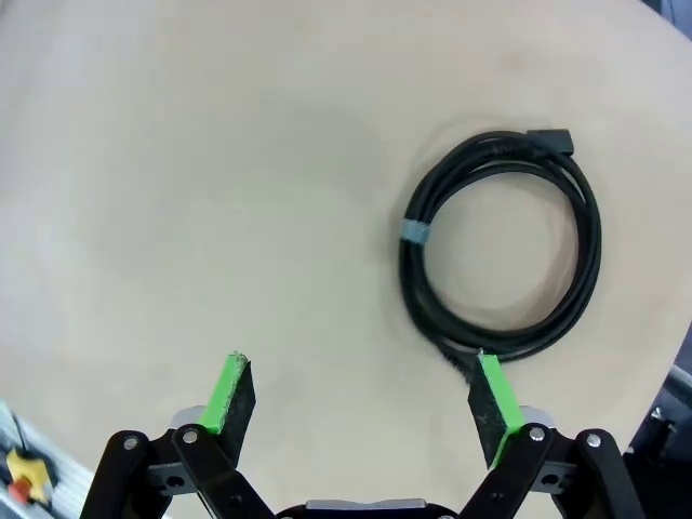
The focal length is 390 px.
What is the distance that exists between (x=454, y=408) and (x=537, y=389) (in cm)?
6.4

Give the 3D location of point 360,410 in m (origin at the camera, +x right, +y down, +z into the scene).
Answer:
(0.009, 0.098, 0.269)

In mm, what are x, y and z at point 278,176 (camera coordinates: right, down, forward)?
(-45, -62, 248)

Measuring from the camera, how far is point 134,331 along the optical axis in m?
0.276

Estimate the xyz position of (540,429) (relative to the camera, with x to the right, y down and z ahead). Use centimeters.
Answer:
(5.6, 4.6, 9.9)

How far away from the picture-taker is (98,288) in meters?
0.273

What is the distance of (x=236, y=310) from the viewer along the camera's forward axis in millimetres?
265

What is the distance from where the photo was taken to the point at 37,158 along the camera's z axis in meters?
0.261

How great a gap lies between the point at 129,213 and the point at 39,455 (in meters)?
0.581

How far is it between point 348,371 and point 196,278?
12.5 centimetres

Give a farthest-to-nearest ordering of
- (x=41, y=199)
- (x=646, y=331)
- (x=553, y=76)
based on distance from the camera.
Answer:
(x=41, y=199), (x=646, y=331), (x=553, y=76)

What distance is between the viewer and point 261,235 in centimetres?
25.5

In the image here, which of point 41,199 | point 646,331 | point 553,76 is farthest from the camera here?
point 41,199

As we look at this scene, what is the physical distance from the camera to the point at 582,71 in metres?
0.217

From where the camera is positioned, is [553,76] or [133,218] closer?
[553,76]

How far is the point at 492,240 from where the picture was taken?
0.243 m

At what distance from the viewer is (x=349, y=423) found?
0.890ft

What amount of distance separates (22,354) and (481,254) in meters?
0.433

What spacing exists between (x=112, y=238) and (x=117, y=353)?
94mm

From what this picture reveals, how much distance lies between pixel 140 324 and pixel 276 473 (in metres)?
0.159

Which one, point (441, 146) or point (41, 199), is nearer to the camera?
point (441, 146)

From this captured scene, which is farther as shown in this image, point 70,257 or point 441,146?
point 70,257

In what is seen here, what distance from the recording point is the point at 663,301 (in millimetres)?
237
